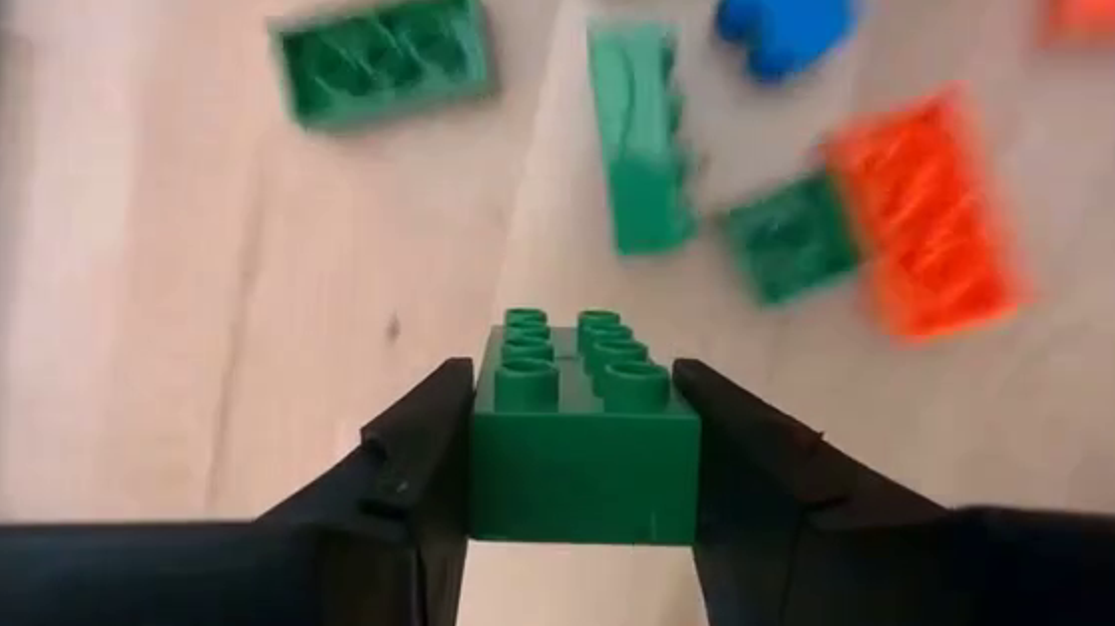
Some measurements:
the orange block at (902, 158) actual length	6 cm
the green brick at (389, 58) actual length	6 cm
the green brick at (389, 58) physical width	3 cm
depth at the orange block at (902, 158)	18 cm
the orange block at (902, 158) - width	3 cm
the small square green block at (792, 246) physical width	3 cm
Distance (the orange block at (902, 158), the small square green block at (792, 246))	4 cm
